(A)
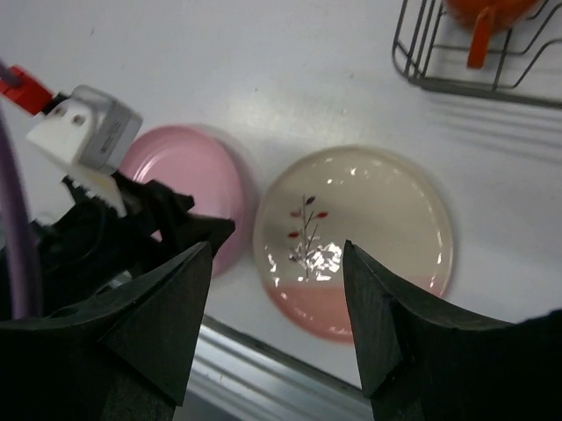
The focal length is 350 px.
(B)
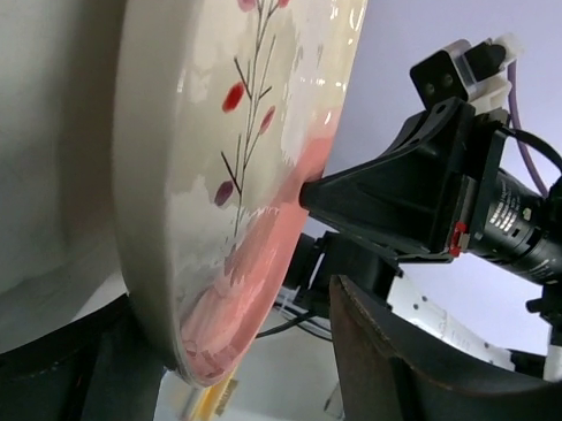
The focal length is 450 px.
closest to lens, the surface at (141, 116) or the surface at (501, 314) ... The surface at (141, 116).
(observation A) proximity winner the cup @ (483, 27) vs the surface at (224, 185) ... The cup @ (483, 27).
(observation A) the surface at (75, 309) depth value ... 3 inches.
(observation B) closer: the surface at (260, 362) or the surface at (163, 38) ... The surface at (163, 38).
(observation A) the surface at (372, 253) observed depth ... 14 inches.
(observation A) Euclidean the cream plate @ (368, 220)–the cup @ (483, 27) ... 8 inches.
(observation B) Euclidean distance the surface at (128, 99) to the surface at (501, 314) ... 33 inches.
